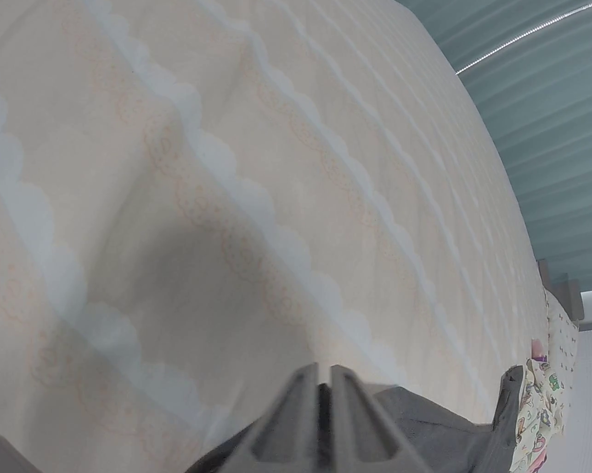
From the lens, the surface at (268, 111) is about 12.9 centimeters away.
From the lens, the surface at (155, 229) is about 8.5 centimeters away.
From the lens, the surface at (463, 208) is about 27.0 centimeters away.
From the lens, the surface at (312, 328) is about 11.0 centimeters away.
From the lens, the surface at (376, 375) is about 12.4 centimeters away.
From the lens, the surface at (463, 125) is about 42.9 centimeters away.
